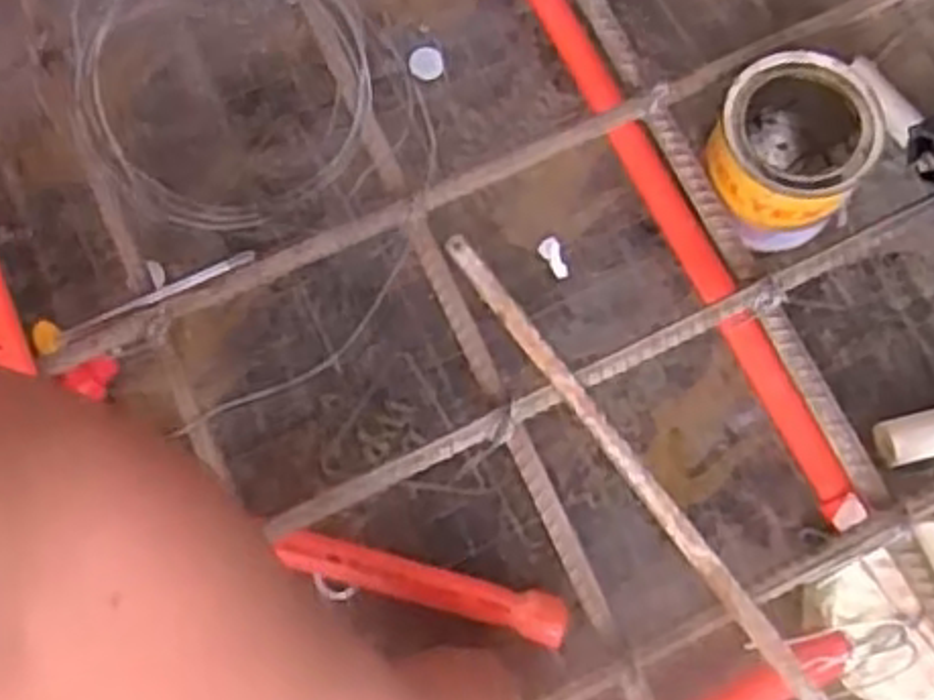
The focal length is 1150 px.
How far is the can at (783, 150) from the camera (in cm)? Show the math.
Edges: (791, 49), (791, 250)
Real size ≈ 11.7 cm
Size in the image = 250 − 49 = 201 px
Distance from the camera = focal length × real size / size in the image = 1150 × 11.7 / 201 = 66.9 cm
